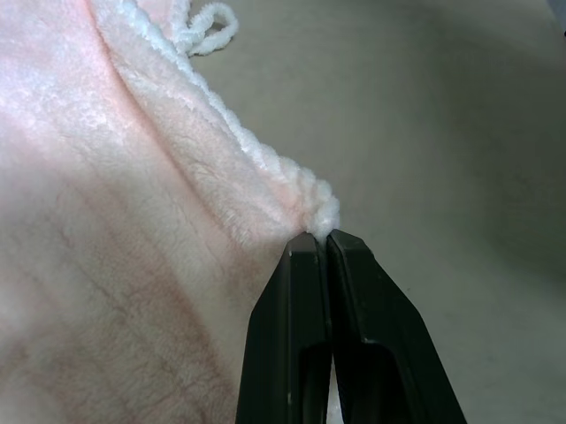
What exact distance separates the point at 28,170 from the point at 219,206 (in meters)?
0.058

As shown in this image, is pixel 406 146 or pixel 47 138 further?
pixel 406 146

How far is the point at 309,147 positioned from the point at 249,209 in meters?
0.054

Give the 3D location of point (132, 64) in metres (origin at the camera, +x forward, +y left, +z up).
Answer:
(0.115, 0.050, 0.049)

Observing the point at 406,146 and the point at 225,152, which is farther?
the point at 406,146

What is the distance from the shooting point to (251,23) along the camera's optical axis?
185 millimetres

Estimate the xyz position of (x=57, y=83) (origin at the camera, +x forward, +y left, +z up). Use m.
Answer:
(0.111, 0.073, 0.042)

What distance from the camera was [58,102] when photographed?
109mm

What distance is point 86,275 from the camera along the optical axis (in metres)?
0.092

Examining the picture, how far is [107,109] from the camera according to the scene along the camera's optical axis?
111 mm

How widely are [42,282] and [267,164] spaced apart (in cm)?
7.0

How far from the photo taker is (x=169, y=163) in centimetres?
10.8

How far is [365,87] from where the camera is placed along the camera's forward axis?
0.182 metres

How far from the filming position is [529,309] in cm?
14.1

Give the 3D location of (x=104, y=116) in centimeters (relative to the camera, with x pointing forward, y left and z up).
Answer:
(11.0, 5.7, 3.1)

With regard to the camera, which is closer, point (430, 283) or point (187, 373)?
point (187, 373)

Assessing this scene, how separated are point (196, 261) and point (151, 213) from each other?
0.020 meters

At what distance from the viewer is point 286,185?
106mm

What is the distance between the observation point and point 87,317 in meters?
0.088

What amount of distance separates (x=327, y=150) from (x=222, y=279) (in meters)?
0.079

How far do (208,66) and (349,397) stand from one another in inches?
5.29
